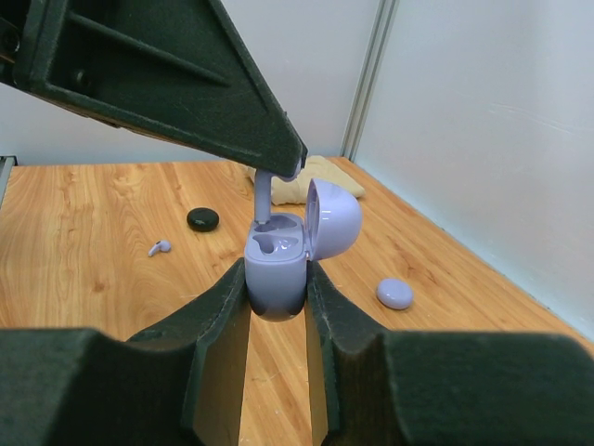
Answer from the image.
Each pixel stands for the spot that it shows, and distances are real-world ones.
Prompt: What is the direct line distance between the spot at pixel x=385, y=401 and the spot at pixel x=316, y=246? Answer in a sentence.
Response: It comes to 0.075 m.

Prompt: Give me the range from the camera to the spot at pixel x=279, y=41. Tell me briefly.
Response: Roughly 0.737 m.

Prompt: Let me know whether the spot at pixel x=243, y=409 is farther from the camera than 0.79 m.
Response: No.

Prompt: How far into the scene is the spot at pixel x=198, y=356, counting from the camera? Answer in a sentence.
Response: That's 0.061 m.

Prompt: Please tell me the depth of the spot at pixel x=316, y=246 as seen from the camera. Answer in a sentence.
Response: I'd say 0.110 m.

